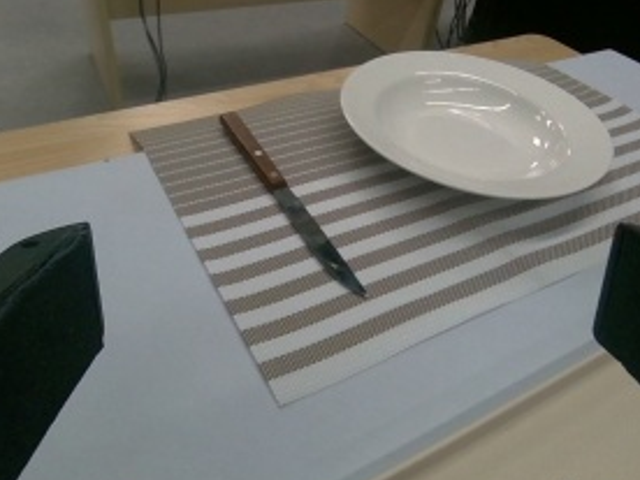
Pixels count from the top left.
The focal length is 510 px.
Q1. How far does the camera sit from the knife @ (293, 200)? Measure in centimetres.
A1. ~35.7 cm

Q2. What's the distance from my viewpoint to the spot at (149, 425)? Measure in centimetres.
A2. ~23.6 cm

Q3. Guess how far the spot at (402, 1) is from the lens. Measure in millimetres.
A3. ~1993 mm

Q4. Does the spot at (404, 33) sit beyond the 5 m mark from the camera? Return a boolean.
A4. false

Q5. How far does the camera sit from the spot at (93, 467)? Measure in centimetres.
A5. ~22.0 cm

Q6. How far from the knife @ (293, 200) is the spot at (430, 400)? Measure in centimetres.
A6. ~16.4 cm

